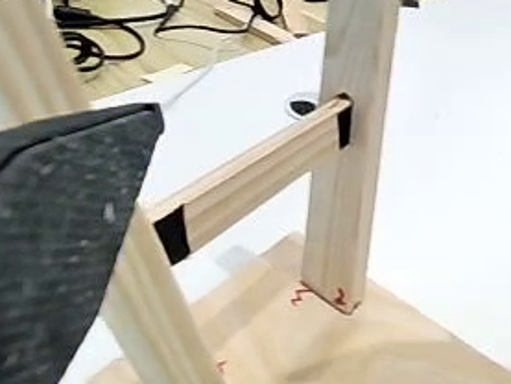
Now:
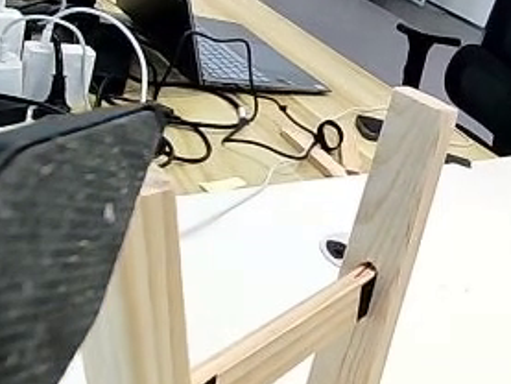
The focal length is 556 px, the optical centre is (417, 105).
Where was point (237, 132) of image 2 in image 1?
[167, 20]
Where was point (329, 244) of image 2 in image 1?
[293, 105]
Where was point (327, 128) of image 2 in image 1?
out of view
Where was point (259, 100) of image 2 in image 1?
out of view
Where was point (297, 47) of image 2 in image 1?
out of view
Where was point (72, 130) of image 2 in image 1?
on the gripper
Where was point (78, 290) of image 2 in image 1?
on the gripper
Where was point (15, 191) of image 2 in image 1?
on the gripper
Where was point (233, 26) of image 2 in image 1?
out of view
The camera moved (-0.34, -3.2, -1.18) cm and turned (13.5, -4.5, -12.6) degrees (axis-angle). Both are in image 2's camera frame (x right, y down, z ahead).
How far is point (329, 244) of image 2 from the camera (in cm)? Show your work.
In image 1: (293, 105)
Lens distortion: small
With the camera's turn undone = (293, 105) rotated by (-13.5, 4.5, 12.6) degrees = (324, 214)
Parallax in y = 214 − 244 = -30 px
Pixels from centre = 214 − 105 = 109 px
Depth = (focal length × move down − pixels from centre × move ahead) / parallax = (556 × (-3.2) − 109 × (-1.18)) / (-30) = (-1779.2 − (-128.62)) / (-30) = -1650.58 / (-30) = 55.0 cm
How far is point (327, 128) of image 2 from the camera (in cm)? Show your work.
In image 1: out of view, so can't triangulate
Depth by eye ≈ 83.5 cm
